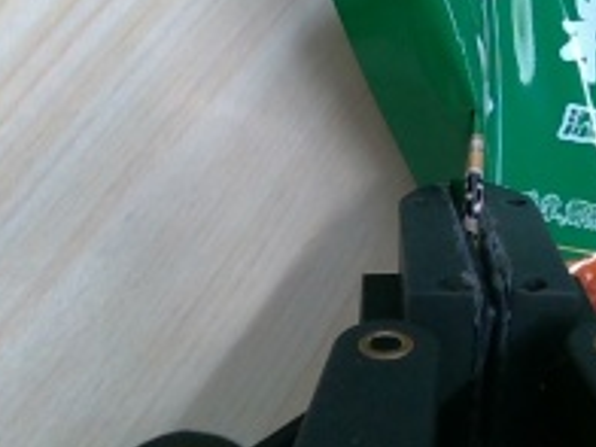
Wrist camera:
Which one's nearer, pixel x=38, y=47 or pixel x=381, y=68? Use a full sentence.
Looking at pixel x=38, y=47 and pixel x=381, y=68, the camera sits closer to pixel x=381, y=68.

Answer this for the image: pixel x=269, y=1 closer to the camera than pixel x=445, y=120? Reply YES or NO.
NO

What's the camera's distance to pixel x=290, y=150, in millimetres? Use a full sentence.
Pixel x=290, y=150 sits 134 millimetres from the camera.

